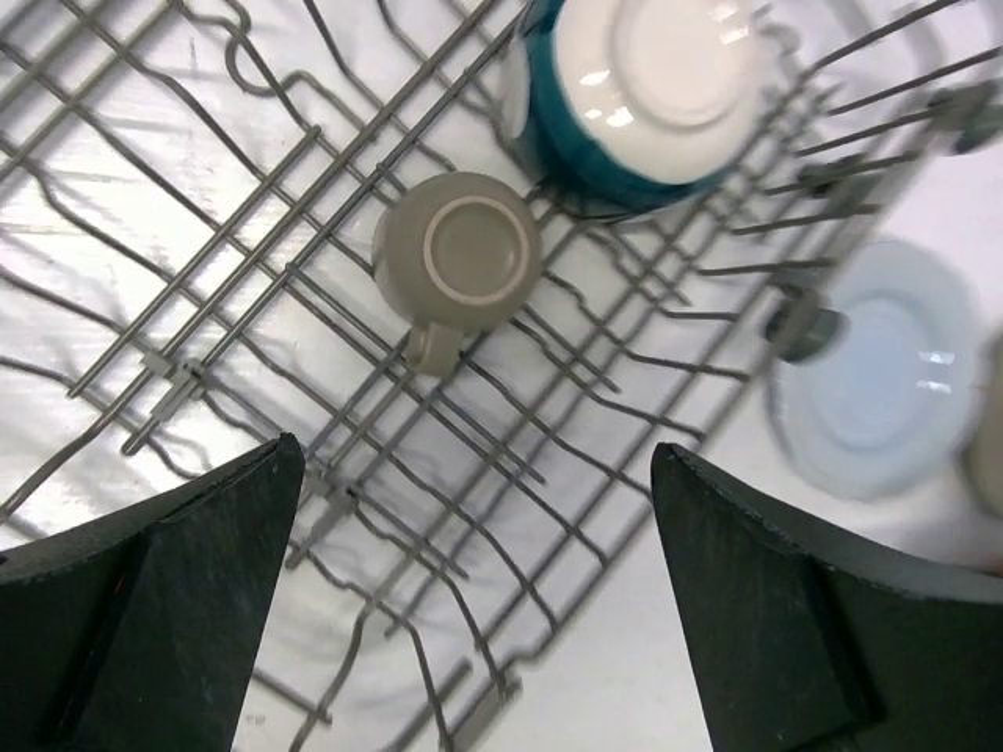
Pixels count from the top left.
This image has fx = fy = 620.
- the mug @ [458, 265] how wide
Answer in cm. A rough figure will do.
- About 6 cm
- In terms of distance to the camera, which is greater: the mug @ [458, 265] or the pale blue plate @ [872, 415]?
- The pale blue plate
